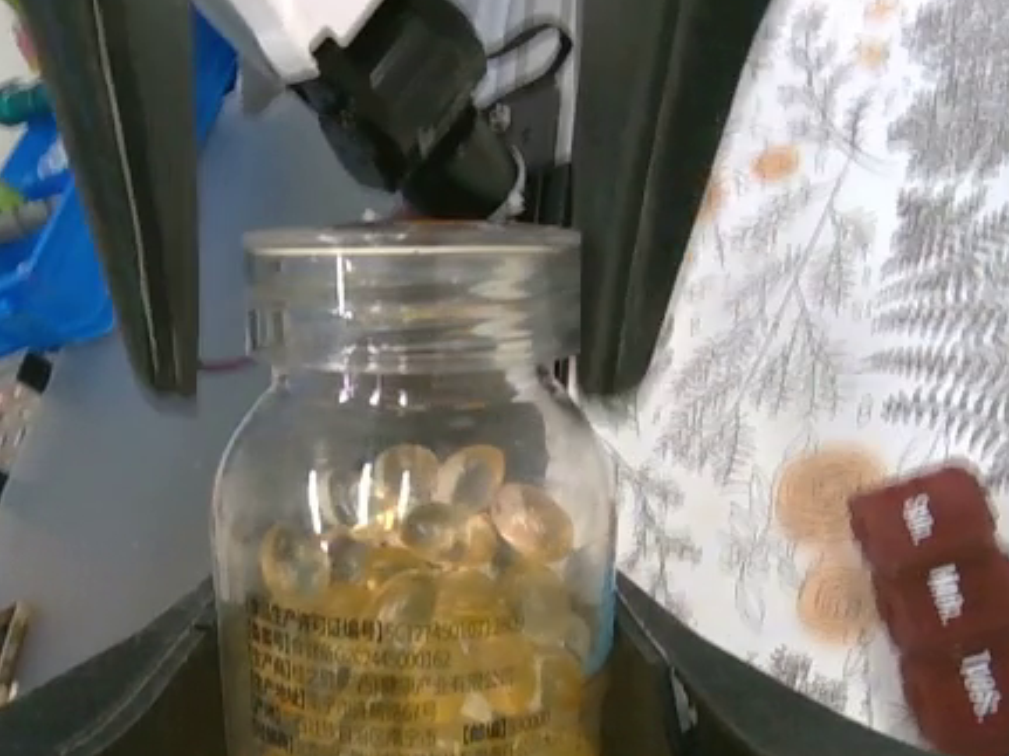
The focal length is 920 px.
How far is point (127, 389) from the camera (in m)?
0.694
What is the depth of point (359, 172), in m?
0.469
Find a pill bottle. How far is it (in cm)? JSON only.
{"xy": [413, 502], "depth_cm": 9.6}
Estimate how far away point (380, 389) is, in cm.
9.6
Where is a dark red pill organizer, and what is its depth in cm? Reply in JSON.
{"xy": [984, 684], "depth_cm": 25.4}
